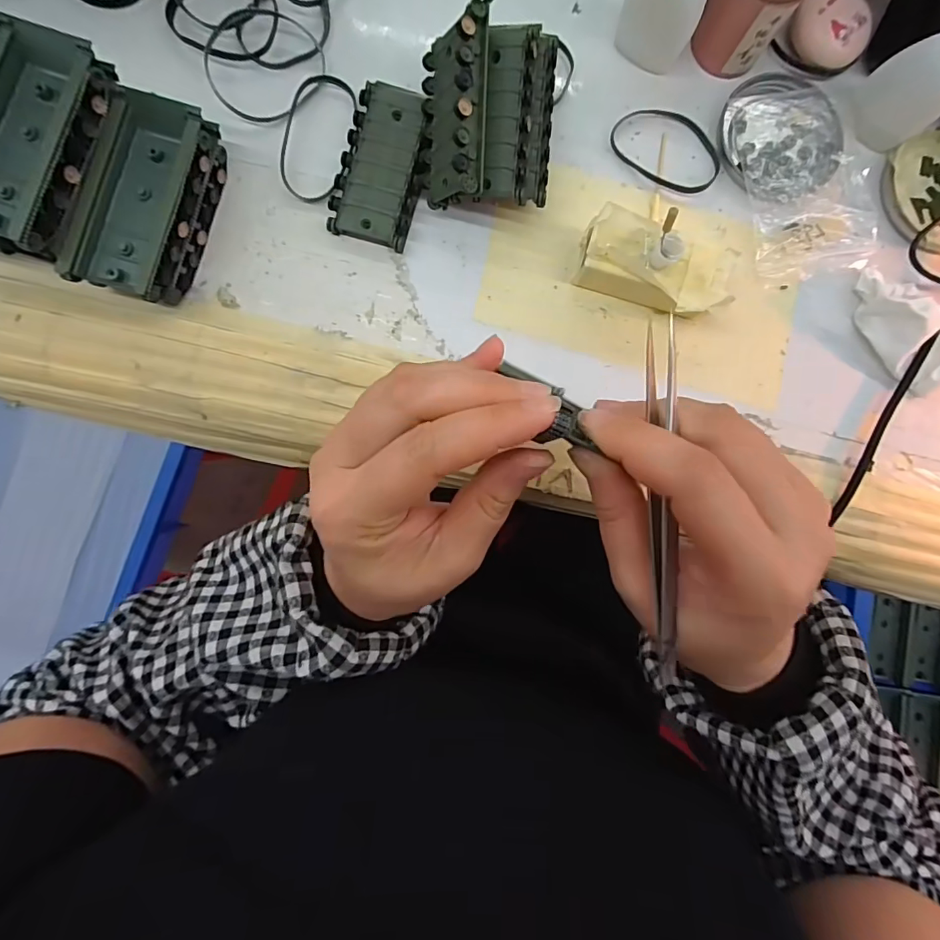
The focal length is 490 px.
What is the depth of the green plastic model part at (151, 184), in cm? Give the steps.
Edge pixels: (175, 100), (117, 291)
Physical size ≈ 10.5 cm
Size in the image = √((175 − 117)² + (291 − 100)²) = 200 px
Distance from the camera = focal length × physical size ÷ size in the image = 490 × 10.5 ÷ 200 = 25.7 cm
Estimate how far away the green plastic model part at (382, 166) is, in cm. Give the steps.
Edge pixels: (406, 89), (362, 240)
Physical size ≈ 9.0 cm
Size in the image = √((406 − 362)² + (240 − 89)²) = 157 px
Distance from the camera = focal length × physical size ÷ size in the image = 490 × 9.0 ÷ 157 = 28.1 cm
